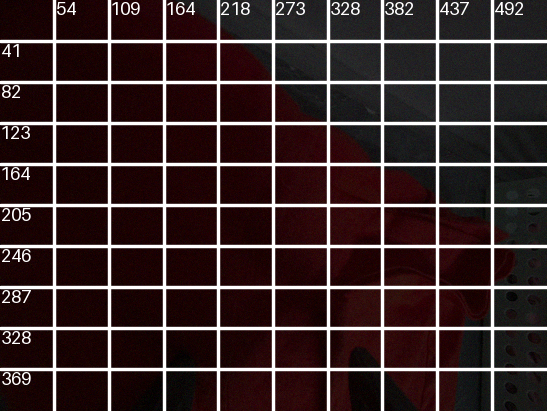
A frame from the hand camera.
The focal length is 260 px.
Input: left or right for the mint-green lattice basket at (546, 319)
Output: right
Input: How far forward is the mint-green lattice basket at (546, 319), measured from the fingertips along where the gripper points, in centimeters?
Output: 9.5
